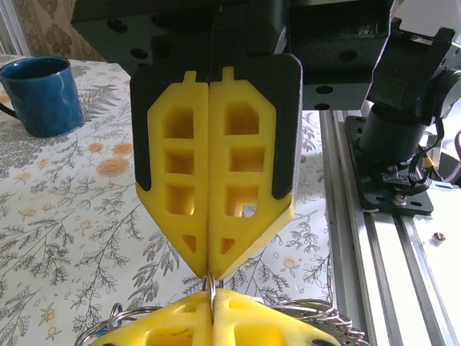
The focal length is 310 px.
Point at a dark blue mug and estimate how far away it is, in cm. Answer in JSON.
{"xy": [40, 87], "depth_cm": 38.7}
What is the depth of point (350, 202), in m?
0.339
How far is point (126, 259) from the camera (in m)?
0.282
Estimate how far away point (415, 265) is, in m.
0.278
